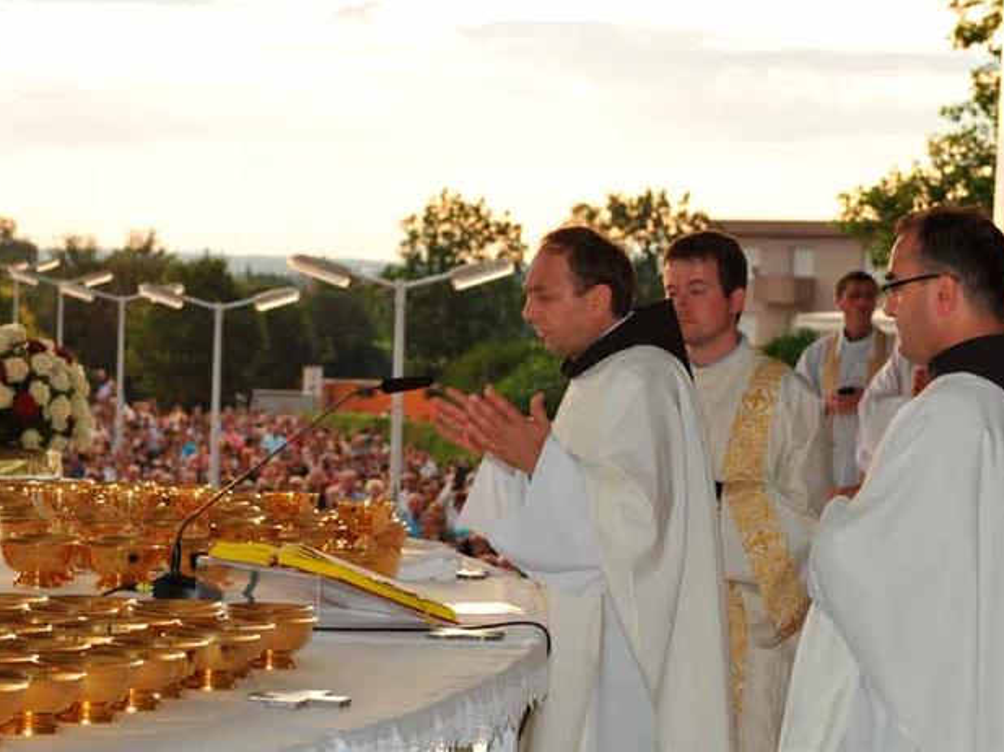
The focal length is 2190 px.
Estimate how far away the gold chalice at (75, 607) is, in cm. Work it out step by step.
Opposite edges: (33, 606), (128, 606)
Physical span ≈ 16.2 cm
Apparent span = 128 - 33 = 95 px
Depth = focal length · physical span / apparent span = 2190 · 16.2 / 95 = 373.5 cm
